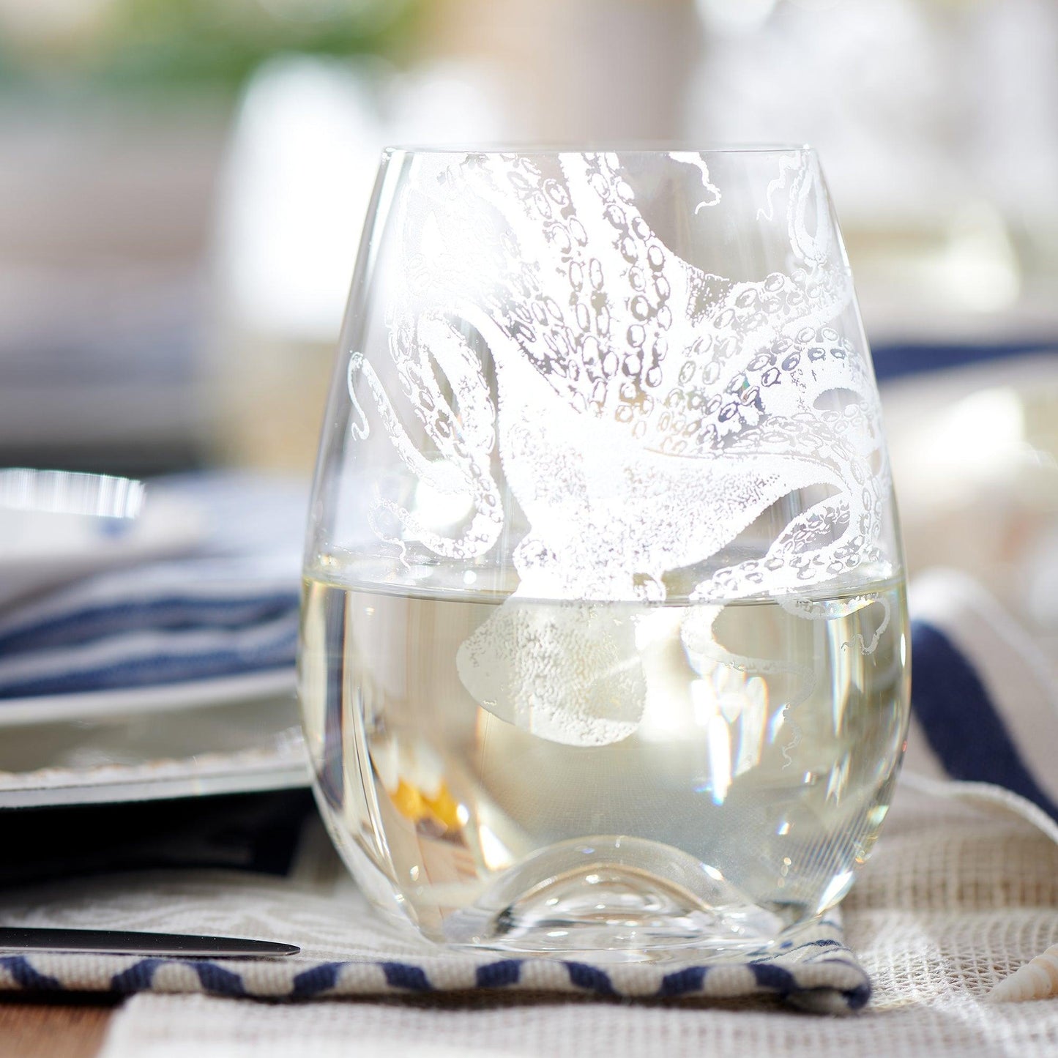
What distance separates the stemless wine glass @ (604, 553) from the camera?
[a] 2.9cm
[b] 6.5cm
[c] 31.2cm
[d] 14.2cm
[c] 31.2cm
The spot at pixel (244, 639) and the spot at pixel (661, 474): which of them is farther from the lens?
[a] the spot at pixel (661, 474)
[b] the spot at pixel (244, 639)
[b] the spot at pixel (244, 639)
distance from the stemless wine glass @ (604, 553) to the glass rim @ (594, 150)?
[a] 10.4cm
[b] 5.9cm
[b] 5.9cm
